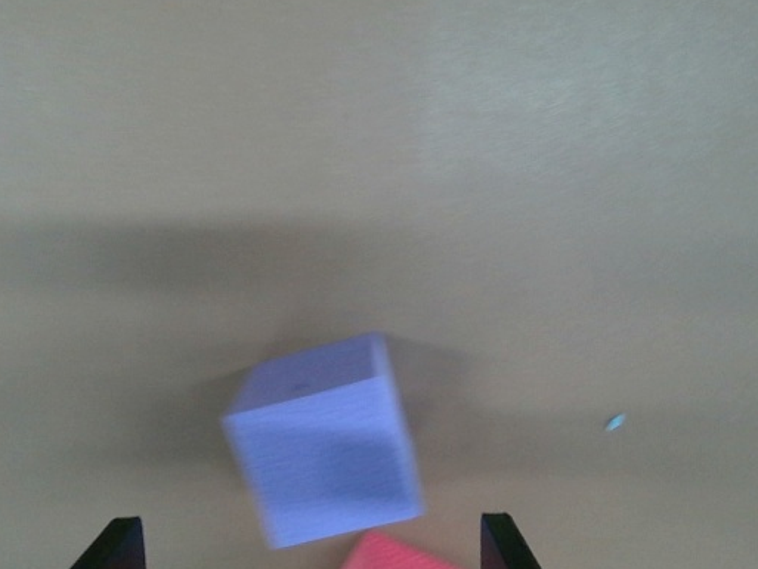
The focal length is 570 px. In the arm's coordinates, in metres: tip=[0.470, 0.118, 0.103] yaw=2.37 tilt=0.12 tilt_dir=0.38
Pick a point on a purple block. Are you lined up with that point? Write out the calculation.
Purple block: pixel (315, 424)
Going straight down, the gripper lands at: (326, 449)
Offset right in the picture ≈ -0.004 m
Offset up in the picture ≈ 0.010 m
Picture right, in the arm's axes = (cos(yaw), sin(yaw)) = (cos(2.37), sin(2.37)) = (-0.717, 0.697)
Picture up, in the arm's axes = (-sin(yaw), cos(yaw)) = (-0.697, -0.717)
Move = offset right * picture right + offset up * picture up = -0.004 * (-0.717, 0.697) + 0.010 * (-0.697, -0.717) = (-0.004, -0.010) m
New position = tip + move = (0.470, 0.118) + (-0.004, -0.010) = (0.466, 0.108) m
Length of the move = sqrt((-0.004)^2 + (-0.010)^2) = 0.011 m
Lined up (within 0.02 m)? 0.011 < 0.02, so yes
